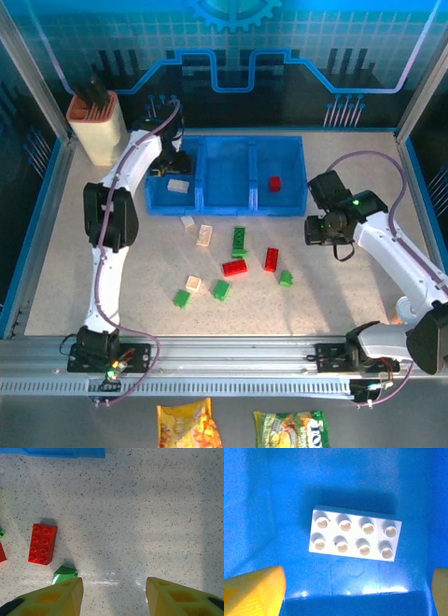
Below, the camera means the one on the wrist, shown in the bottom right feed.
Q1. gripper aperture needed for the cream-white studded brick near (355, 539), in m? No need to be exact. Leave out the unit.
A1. 0.03

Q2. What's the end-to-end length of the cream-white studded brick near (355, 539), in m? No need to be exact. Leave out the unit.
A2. 0.06

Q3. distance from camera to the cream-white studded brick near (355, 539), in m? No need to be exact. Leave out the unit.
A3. 0.14

